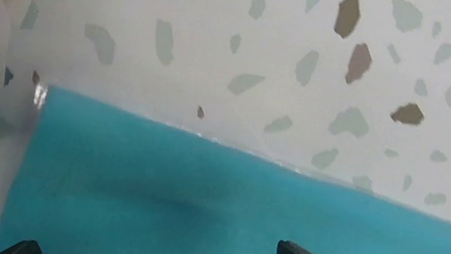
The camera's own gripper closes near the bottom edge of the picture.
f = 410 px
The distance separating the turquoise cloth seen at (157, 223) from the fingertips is 38 mm.
